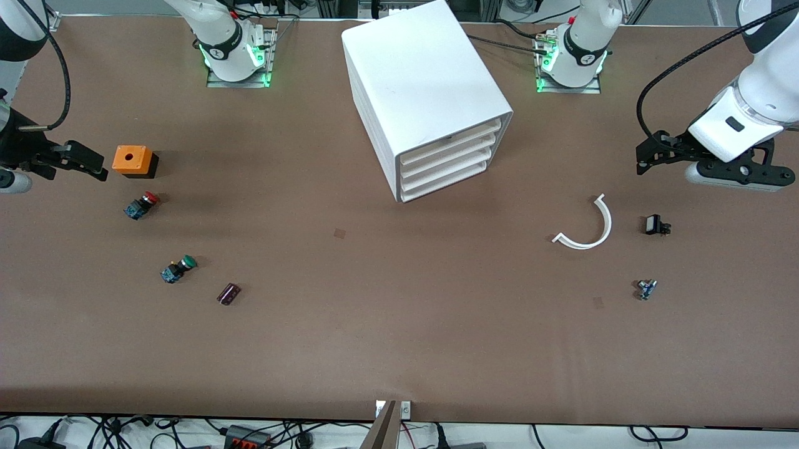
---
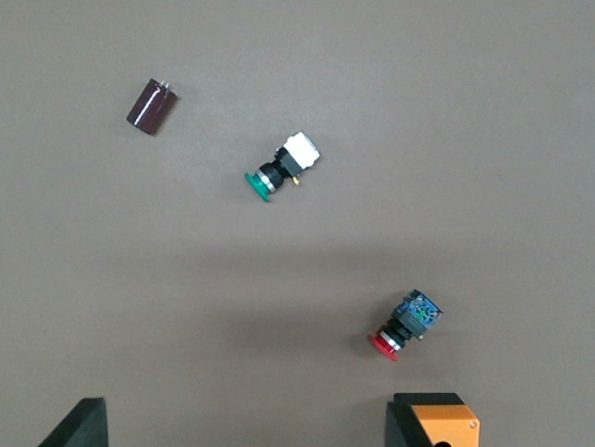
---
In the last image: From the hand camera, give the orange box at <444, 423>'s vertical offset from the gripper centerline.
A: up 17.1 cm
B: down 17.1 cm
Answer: B: down 17.1 cm
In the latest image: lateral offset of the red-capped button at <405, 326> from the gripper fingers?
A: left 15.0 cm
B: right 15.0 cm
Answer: B: right 15.0 cm
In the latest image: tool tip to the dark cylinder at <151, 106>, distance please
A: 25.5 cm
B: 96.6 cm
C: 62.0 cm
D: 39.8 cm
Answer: D: 39.8 cm
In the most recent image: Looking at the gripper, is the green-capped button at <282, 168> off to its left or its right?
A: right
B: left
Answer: A: right
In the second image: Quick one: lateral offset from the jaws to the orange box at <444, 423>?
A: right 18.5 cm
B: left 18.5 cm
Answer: A: right 18.5 cm
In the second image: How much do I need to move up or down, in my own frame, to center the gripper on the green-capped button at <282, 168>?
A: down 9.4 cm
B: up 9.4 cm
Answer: B: up 9.4 cm
